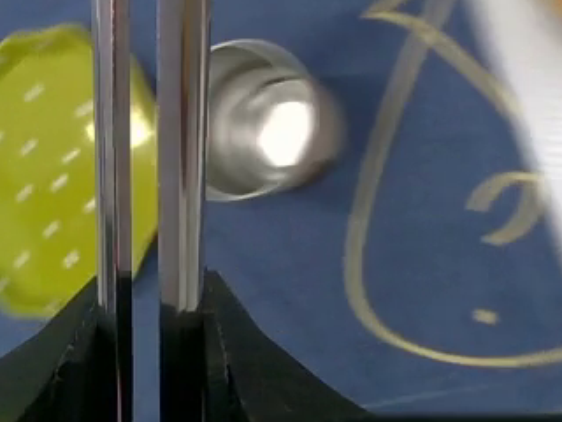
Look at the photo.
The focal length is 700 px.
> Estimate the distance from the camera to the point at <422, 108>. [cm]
Roughly 38.1 centimeters from the viewpoint.
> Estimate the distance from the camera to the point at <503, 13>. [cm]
Roughly 37.0 centimeters from the viewpoint.
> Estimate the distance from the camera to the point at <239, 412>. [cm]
Roughly 7.4 centimeters from the viewpoint.
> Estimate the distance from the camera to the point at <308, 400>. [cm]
Roughly 8.0 centimeters from the viewpoint.
